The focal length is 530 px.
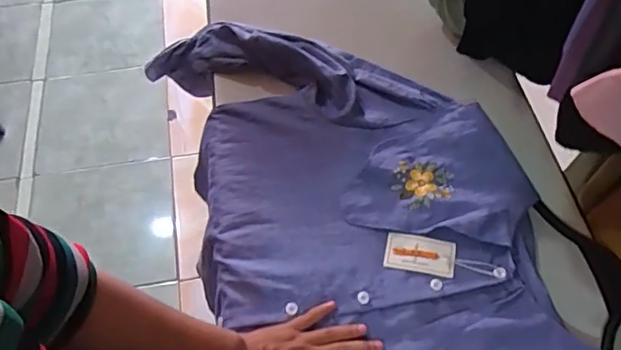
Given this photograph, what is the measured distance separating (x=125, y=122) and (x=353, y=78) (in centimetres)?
108.9

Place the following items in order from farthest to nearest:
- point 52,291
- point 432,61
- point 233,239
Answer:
1. point 432,61
2. point 233,239
3. point 52,291

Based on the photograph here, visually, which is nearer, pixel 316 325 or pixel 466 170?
pixel 316 325

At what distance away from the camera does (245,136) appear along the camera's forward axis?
724 millimetres

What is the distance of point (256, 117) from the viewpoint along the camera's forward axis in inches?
28.96

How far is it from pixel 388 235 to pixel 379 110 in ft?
0.629

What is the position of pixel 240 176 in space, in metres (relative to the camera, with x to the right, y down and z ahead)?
(-0.092, 0.002, 0.695)

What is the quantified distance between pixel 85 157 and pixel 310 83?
1075mm

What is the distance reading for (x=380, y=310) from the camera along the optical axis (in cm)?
59.2

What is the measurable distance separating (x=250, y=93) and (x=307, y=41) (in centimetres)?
11.4

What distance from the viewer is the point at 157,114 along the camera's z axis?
168.4cm

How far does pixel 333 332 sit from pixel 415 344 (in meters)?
0.089

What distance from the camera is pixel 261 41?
0.741 m

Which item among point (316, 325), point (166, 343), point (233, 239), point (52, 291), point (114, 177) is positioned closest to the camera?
point (52, 291)

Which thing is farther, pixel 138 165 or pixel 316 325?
pixel 138 165

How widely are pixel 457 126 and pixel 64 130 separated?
4.284 ft

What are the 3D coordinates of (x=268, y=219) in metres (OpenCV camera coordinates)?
(-0.052, 0.055, 0.656)

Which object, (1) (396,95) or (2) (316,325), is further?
(1) (396,95)

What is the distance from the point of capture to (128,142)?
159.6 centimetres

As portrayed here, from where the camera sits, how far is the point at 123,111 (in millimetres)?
1707

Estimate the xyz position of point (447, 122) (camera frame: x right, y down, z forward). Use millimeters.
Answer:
(182, -69, 707)

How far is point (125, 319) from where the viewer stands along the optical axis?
448 mm

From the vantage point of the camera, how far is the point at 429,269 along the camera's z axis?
614 mm
